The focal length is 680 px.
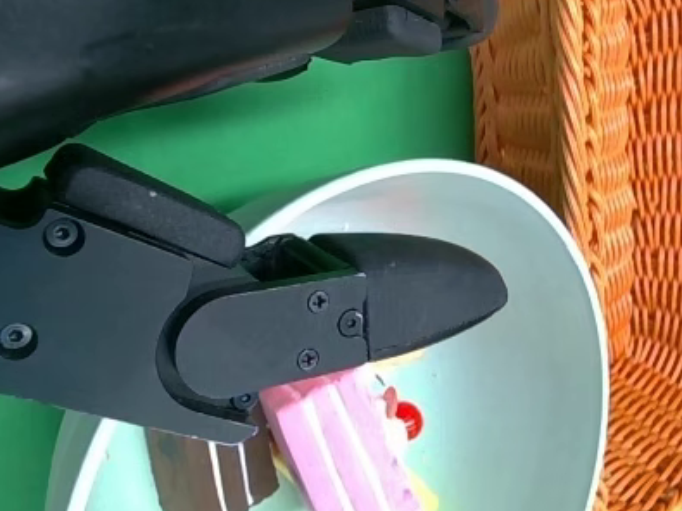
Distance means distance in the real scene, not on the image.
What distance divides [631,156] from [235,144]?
0.252 m

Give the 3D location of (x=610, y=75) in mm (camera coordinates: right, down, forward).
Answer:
(151, -101, 366)

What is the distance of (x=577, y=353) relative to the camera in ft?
0.837

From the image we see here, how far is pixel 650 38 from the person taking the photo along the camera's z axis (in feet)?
1.200

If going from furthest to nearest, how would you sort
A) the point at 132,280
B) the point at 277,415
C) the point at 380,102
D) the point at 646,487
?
the point at 646,487, the point at 380,102, the point at 277,415, the point at 132,280

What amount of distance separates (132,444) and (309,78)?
151 mm

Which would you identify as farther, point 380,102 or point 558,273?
point 380,102

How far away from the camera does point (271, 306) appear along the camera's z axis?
4.60 inches

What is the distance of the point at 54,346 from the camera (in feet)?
0.338

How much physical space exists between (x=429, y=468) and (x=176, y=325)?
211 millimetres

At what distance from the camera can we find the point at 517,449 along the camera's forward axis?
281mm

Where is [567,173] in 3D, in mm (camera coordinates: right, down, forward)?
(84, -30, 247)

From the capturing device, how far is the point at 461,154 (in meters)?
0.327

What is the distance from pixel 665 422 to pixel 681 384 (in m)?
0.034

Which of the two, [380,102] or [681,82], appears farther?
[681,82]

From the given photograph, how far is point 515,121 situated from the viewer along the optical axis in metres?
0.284

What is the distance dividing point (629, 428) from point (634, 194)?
5.39 inches

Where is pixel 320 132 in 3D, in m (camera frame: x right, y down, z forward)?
(-0.008, -0.051, 0.276)

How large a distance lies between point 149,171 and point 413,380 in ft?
0.452

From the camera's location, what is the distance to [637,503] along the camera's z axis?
0.322 m

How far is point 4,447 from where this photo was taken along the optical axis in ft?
0.720

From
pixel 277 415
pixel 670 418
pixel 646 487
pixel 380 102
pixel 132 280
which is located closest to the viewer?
pixel 132 280

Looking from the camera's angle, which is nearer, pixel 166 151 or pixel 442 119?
pixel 166 151
